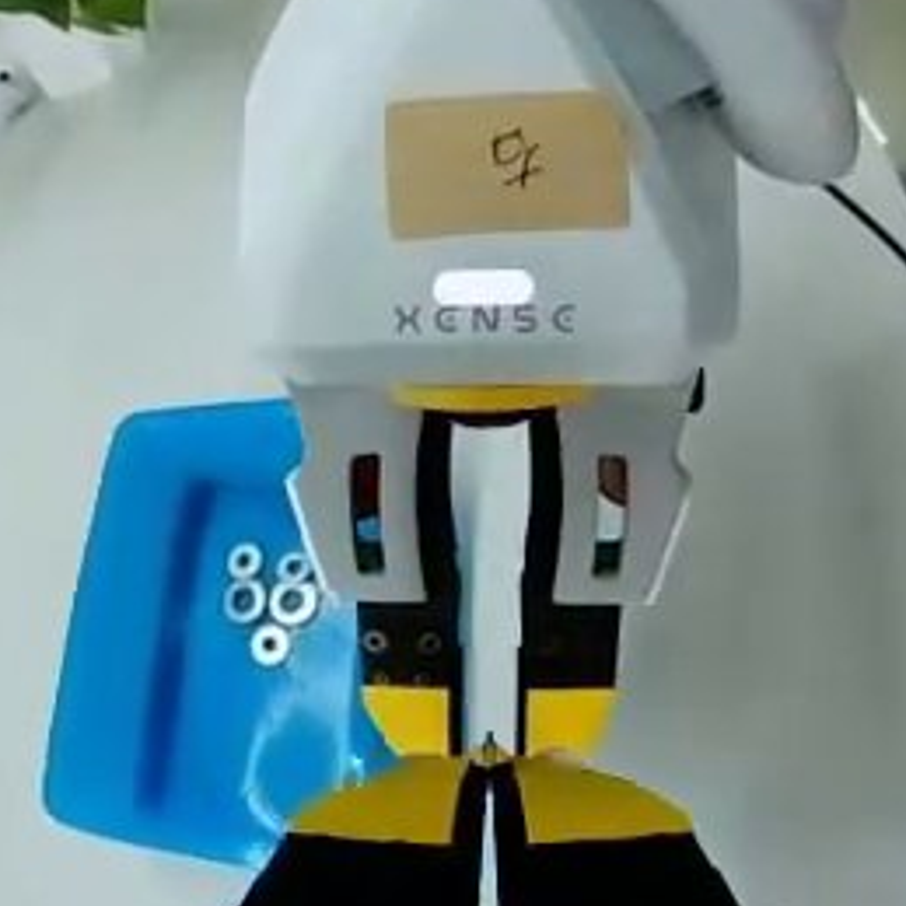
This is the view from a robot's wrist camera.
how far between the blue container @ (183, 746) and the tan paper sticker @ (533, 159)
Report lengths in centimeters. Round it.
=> 27 cm
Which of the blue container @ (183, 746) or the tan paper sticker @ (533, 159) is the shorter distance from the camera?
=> the tan paper sticker
